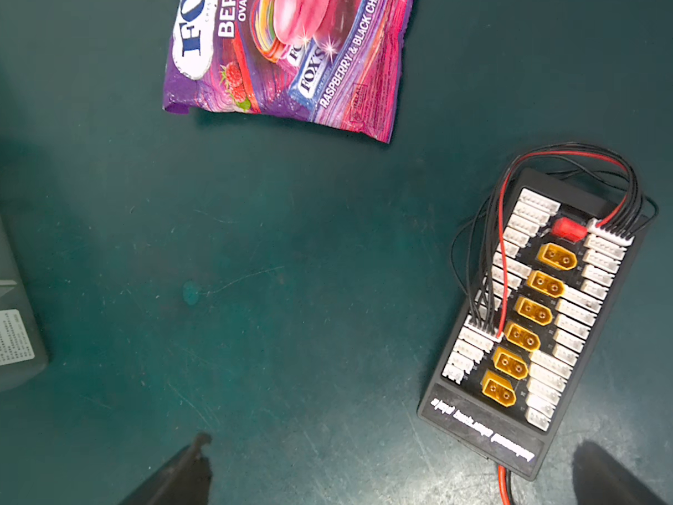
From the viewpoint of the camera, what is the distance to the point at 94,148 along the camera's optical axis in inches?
11.82

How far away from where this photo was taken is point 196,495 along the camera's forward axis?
95 mm

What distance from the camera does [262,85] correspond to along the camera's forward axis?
0.759ft

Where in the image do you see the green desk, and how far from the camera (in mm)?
[272,287], 248 mm

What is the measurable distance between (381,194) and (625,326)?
5.94 inches

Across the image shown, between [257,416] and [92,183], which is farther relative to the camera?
[92,183]

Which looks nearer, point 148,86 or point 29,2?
point 148,86

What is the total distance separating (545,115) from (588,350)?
4.82 inches

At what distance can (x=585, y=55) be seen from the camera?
0.194m

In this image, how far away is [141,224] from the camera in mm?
283

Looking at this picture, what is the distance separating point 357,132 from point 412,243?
2.75 inches

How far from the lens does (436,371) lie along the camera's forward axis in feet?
0.640

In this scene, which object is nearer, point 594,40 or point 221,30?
point 594,40

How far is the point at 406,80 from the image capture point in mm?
227

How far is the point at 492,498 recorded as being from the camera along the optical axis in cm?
19.8

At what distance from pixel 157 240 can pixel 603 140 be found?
287mm

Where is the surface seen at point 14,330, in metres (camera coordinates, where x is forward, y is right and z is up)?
(0.285, -0.212, -0.049)

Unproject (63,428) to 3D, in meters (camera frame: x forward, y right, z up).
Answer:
(0.294, -0.187, -0.116)
